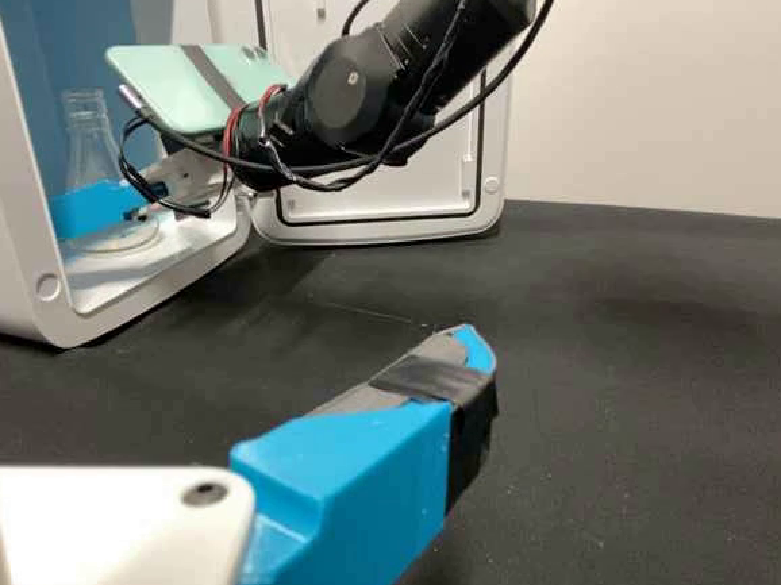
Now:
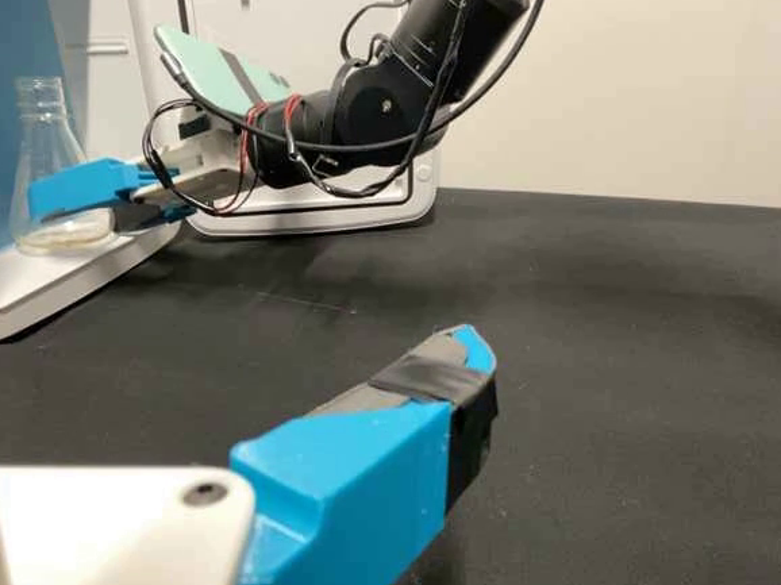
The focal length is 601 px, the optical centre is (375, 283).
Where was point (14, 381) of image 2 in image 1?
[98, 385]
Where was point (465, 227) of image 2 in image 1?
[531, 240]
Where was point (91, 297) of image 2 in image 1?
[164, 305]
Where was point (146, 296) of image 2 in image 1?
[218, 303]
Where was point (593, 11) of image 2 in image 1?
[670, 20]
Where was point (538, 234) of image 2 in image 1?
[609, 249]
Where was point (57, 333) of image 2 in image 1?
[136, 338]
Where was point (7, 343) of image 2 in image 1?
[91, 347]
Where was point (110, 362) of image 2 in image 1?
[188, 369]
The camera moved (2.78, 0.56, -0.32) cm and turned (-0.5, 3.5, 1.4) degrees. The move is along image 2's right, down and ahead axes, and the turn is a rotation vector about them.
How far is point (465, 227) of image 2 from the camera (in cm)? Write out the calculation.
Match in image 1: (531, 240)
Lens distortion: small
Without the rotation = (531, 240) rotated by (0.5, -3.5, -1.4) degrees = (491, 232)
Disparity in x = 491 - 465 = 26 px
Pixels from centre = 491 - 375 = 116 px
Depth = (focal length · move right - pixels from centre · move ahead) / disparity = (601 · 2.78 - 116 · (-0.32)) / 26 = (1670.78 - (-37.12)) / 26 = 1707.9 / 26 = 65.7 cm
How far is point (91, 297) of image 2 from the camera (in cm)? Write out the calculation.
Match in image 1: (164, 305)
Lens distortion: small
Without the rotation = (164, 305) rotated by (0.5, -3.5, -1.4) degrees = (122, 306)
Disparity in x = 122 - 91 = 31 px
Pixels from centre = 122 - 375 = -253 px
Depth = (focal length · move right - pixels from centre · move ahead) / disparity = (601 · 2.78 - (-253) · (-0.32)) / 31 = (1670.78 - 80.96) / 31 = 1589.82 / 31 = 51.3 cm
